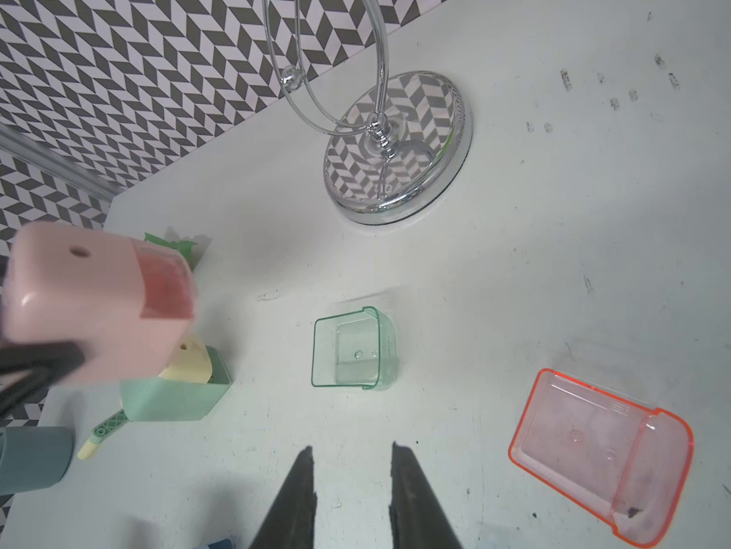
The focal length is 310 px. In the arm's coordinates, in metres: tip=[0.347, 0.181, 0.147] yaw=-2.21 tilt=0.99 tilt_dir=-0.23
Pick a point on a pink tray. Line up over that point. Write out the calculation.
Pink tray: pixel (609, 451)
Where the gripper would land: (447, 441)
Offset right in the image ~ 0.080 m
Offset up in the image ~ -0.003 m
Image right, in the arm's axes = (cos(yaw), sin(yaw)) = (cos(-2.21), sin(-2.21)) = (-0.597, -0.803)
Image up, in the arm's axes = (-sin(yaw), cos(yaw)) = (0.803, -0.597)
Move = offset right * image right + offset up * image up = 0.080 * (-0.597, -0.803) + (-0.003) * (0.803, -0.597) = (-0.050, -0.062) m
Target = tip + move = (0.347, 0.181) + (-0.050, -0.062) = (0.297, 0.119) m
Distance to move = sqrt((-0.050)**2 + (-0.062)**2) = 0.080 m
Lined up before moving (within 0.02 m)? 0.080 >= 0.02, so no
